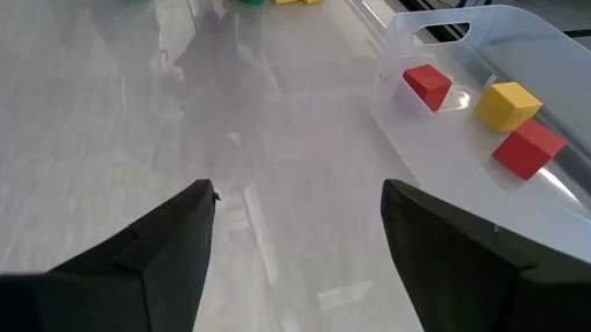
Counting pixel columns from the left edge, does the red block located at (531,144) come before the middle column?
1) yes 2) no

2) no

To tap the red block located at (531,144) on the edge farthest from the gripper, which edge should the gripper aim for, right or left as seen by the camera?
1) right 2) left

1) right

